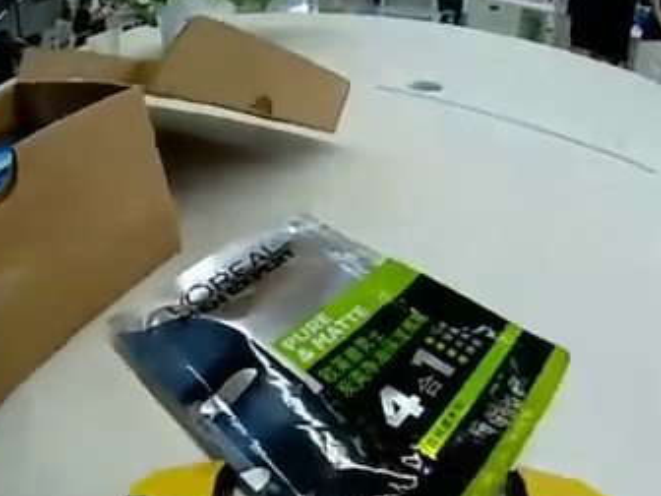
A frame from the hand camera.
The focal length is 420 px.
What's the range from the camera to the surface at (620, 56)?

Roughly 188.8cm.

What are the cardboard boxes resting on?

A white table

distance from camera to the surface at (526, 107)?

Roughly 38.7cm.

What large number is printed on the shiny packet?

A white 4

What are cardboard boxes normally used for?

They are used to hold, store or ship things.

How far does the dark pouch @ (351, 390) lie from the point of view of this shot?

About 14.0cm.

